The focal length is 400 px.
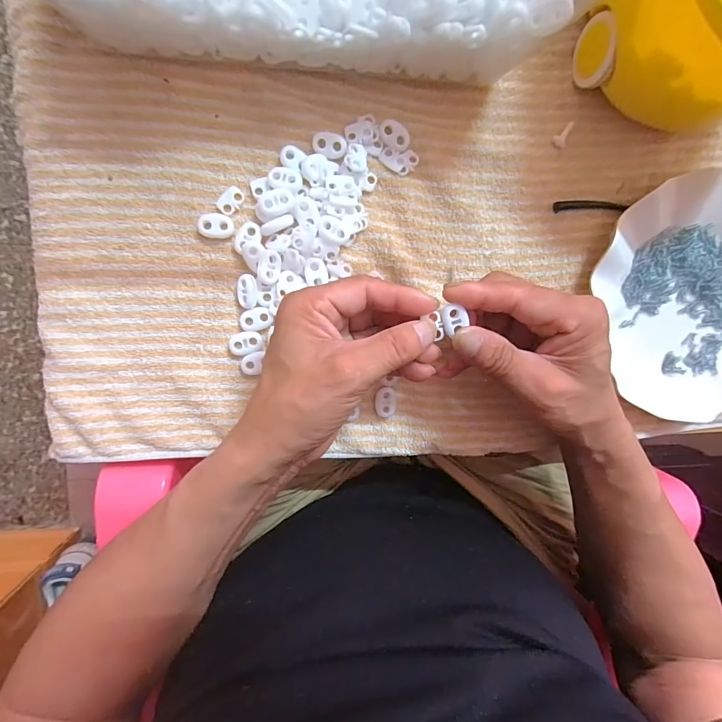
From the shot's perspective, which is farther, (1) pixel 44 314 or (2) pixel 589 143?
(2) pixel 589 143

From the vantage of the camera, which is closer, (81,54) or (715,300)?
(81,54)

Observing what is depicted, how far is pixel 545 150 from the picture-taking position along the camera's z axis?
0.29 m

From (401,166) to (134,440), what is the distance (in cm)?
26.3

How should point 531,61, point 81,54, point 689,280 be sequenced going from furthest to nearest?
point 689,280 → point 531,61 → point 81,54

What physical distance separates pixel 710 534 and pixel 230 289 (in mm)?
993

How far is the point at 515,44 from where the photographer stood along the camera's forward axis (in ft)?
0.73

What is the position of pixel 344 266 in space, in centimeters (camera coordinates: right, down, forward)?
(-1.1, -6.6, 28.0)

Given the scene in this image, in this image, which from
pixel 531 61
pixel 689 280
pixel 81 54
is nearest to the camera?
pixel 81 54

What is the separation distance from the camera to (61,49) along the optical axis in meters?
0.24

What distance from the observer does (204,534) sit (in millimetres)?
229

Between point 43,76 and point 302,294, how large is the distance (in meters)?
0.20

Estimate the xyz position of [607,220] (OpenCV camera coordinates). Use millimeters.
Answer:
(188, -107, 303)

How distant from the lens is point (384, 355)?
0.698 feet

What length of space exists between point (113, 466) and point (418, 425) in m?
0.22

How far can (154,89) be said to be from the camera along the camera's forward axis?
257 mm

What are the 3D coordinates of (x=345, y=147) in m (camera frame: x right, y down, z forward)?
(-0.010, -0.141, 0.266)

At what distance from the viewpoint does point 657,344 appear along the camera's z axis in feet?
1.05

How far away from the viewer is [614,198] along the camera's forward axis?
11.89 inches

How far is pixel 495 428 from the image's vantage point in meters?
0.31

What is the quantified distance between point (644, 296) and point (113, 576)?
414 mm

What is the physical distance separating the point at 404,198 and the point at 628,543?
290 mm

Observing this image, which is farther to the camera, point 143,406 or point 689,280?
point 689,280
